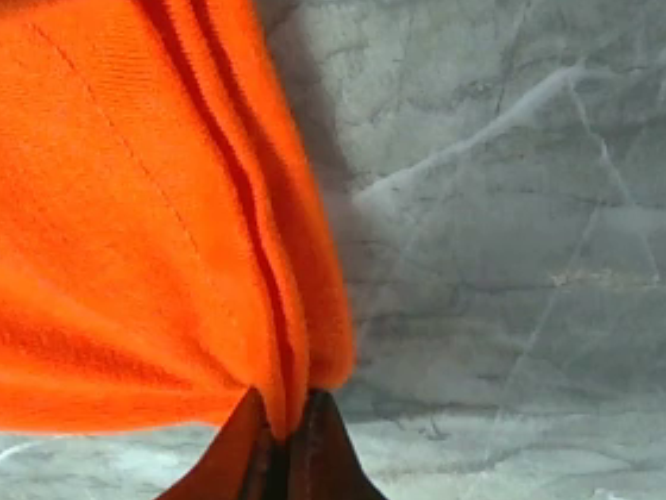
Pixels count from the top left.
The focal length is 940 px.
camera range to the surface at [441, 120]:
10.0 centimeters.
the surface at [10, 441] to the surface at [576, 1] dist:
14.3 centimeters.
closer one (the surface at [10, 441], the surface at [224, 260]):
The surface at [224, 260].
